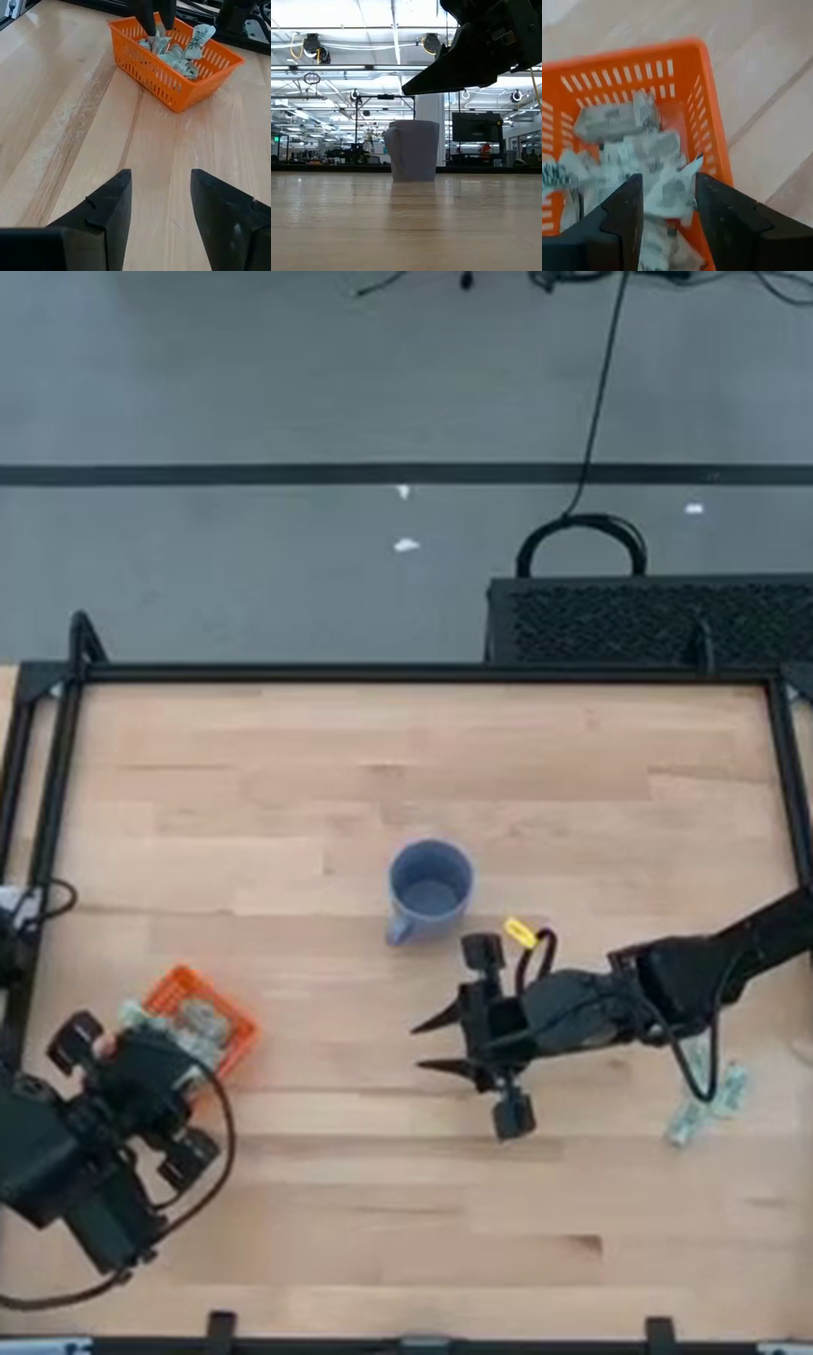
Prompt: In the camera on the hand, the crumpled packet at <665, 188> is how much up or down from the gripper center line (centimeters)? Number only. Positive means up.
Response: -2.2

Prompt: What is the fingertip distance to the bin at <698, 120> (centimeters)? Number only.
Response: 6.1

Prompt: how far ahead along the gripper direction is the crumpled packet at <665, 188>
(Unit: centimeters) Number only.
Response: 2.8

